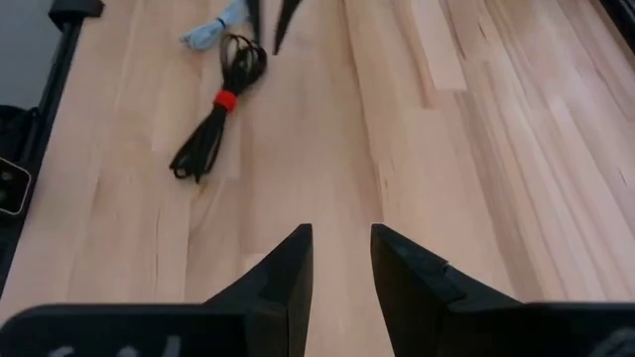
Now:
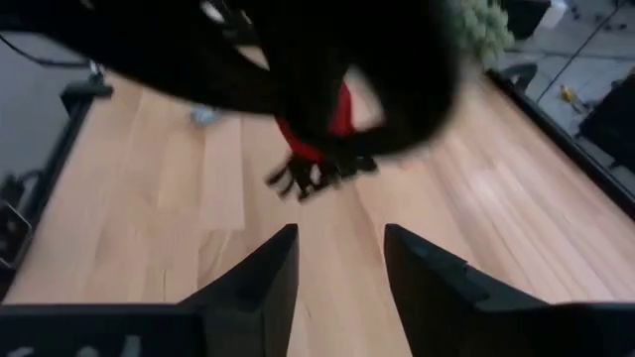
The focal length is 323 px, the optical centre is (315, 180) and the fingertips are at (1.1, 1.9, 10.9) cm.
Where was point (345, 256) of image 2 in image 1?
[343, 213]
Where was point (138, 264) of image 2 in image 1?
[132, 217]
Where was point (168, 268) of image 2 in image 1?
[160, 222]
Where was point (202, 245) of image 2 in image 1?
[195, 196]
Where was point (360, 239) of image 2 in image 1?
[362, 196]
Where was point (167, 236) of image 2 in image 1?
[160, 186]
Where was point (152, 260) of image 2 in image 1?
[145, 212]
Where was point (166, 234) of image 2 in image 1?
[159, 184]
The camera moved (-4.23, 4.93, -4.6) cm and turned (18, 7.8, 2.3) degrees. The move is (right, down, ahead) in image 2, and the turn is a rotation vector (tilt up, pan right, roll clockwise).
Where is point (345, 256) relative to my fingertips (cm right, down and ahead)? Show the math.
Same point in image 1: (343, 213)
Lens distortion: small
Corrected for the turn = (343, 213) rotated by (-18, -7.8, -2.3) degrees = (303, 322)
Disparity in y = 322 - 256 = 66 px
Pixels from centre = 322 - 180 = 142 px
Depth = (focal length × move down - pixels from centre × move ahead) / disparity = (323 × 4.93 - 142 × (-4.6)) / 66 = (1592.39 - (-653.2)) / 66 = 2245.59 / 66 = 34.0 cm
Right of the camera = (x - centre x) × depth / focal length = (345 - 315) × 34.0 / 323 = 3.2 cm
Down from the camera = (y - centre y) × depth / focal length = (256 - 180) × 34.0 / 323 = 8.0 cm
From the fingertips = (right, down, depth) - fingertips = (3.2, 8.0, 34.0) - (1.1, 1.9, 10.9) = (2.1, 6.1, 23.1) cm
Between the fingers? no
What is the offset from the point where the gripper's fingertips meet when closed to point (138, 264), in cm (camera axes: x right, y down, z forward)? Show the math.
Same point in image 1: (132, 217)
Lens distortion: small
Corrected for the turn = (132, 217) rotated by (-18, -7.8, -2.3) degrees = (49, 348)
Disparity in x = 49 - 138 = -89 px
Pixels from centre = 49 - 315 = -266 px
Depth = (focal length × move right - pixels from centre × move ahead) / disparity = (323 × (-4.23) - (-266) × (-4.6)) / (-89) = (-1366.29 - 1223.6) / (-89) = -2589.89 / (-89) = 29.1 cm
Right of the camera ≈ -16.2 cm
Down from the camera ≈ 7.6 cm
From the fingertips = (right, down, depth) - fingertips = (-16.2, 7.6, 29.1) - (1.1, 1.9, 10.9) = (-17.3, 5.7, 18.2) cm
Between the fingers? no
